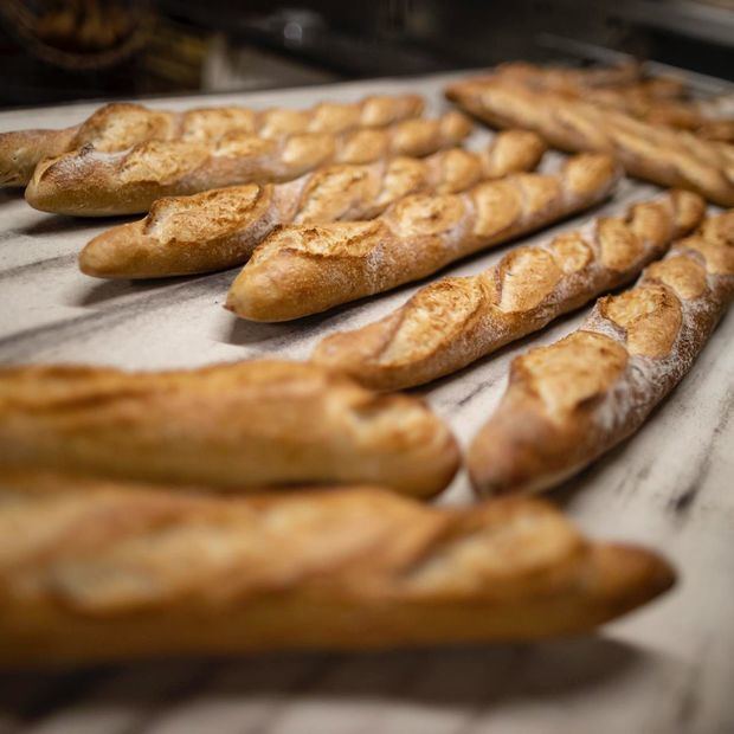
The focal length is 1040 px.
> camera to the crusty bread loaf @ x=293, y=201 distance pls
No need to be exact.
I'd estimate 33 inches.
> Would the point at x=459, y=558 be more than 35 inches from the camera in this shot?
nope
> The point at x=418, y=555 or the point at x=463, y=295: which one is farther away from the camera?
That's the point at x=463, y=295.
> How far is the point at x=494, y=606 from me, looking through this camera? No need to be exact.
The point at x=494, y=606 sits about 21 inches away.
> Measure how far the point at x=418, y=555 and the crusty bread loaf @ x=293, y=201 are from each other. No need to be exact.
It comes to 15 inches.
